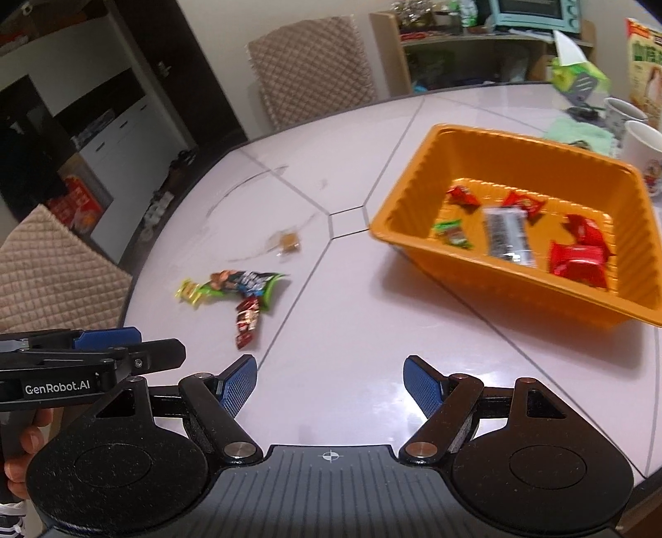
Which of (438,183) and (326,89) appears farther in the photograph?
(326,89)

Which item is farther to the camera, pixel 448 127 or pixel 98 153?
pixel 98 153

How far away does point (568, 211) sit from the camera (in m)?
0.28

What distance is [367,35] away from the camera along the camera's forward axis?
3.341ft

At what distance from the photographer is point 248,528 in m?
0.04

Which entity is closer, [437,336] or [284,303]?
[437,336]

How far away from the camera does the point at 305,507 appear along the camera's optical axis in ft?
0.14

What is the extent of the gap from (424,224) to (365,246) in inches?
2.73

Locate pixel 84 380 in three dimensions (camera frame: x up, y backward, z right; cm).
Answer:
(-4.4, -10.4, -11.5)

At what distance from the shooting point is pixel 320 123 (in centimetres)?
58.0

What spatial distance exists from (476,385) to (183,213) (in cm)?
57.5

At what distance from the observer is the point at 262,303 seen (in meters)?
0.31

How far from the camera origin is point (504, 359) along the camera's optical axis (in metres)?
0.22

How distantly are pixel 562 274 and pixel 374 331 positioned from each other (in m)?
0.19

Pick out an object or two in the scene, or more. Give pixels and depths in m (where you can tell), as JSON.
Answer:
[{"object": "orange tray", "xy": [417, 232]}, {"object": "long green packet", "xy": [244, 281], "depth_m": 0.328}, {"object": "red packet", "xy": [247, 321], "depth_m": 0.300}, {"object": "yellow candy", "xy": [188, 290], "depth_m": 0.367}, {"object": "small clear-wrapped brown candy", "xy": [288, 240]}]

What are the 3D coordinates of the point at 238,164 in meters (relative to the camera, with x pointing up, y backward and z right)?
(0.247, -0.574, -0.188)

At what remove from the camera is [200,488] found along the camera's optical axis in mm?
43

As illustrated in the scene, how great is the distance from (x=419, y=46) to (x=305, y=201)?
1215mm
